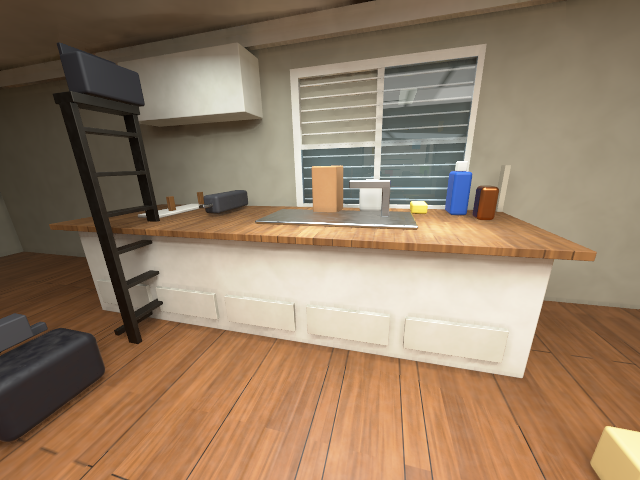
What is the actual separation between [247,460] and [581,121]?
10.942 ft

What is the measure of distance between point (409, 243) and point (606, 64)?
88.39 inches

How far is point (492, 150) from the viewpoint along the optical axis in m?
2.249

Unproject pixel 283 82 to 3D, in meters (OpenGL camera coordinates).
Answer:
(-0.374, 1.614, -2.539)

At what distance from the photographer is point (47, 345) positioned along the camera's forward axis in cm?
149.0

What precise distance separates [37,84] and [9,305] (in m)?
2.920

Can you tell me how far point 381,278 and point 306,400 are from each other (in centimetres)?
88.0

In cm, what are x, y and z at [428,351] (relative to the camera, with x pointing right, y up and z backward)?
(73.8, -75.8, -168.5)

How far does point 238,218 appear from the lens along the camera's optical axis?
2.165 meters

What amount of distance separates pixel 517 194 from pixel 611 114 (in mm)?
829

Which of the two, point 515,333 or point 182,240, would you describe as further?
point 182,240

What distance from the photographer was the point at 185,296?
2.123m

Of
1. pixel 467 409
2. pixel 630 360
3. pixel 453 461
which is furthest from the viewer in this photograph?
pixel 630 360

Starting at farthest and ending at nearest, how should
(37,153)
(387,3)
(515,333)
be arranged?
1. (37,153)
2. (387,3)
3. (515,333)

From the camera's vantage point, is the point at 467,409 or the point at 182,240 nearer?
the point at 467,409

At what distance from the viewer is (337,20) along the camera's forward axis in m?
2.202

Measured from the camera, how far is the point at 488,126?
2206 mm

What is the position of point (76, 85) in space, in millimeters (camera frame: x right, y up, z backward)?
(-1513, 960, -1540)

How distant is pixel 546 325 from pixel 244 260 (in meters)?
2.587

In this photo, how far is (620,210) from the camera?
7.012 ft

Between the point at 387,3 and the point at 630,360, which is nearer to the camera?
the point at 630,360

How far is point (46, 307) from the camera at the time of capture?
2599 millimetres

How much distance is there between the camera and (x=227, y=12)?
2239mm
